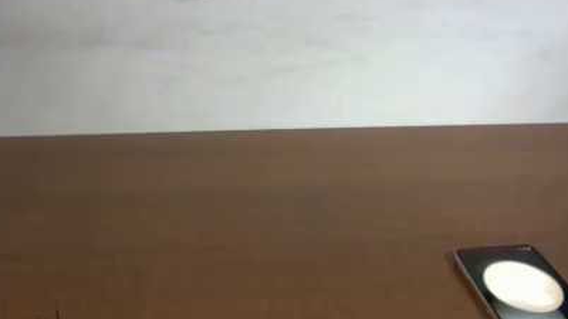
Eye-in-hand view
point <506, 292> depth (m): 0.342
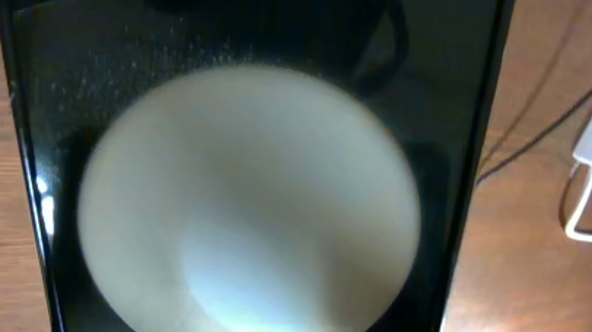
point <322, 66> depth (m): 0.067
